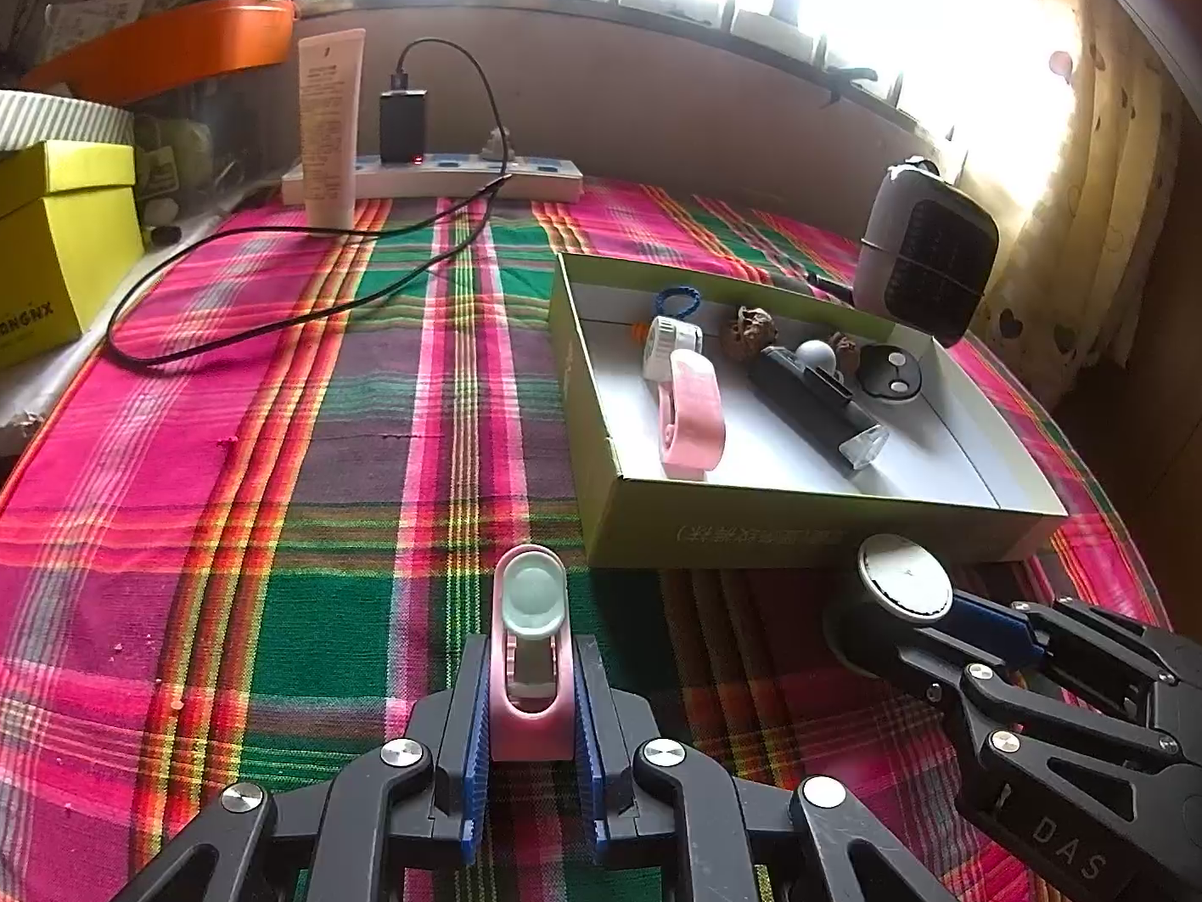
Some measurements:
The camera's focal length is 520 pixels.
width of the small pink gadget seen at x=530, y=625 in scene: 17 mm
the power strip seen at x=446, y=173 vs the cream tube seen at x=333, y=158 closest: the cream tube
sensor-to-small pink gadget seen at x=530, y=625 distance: 112 mm
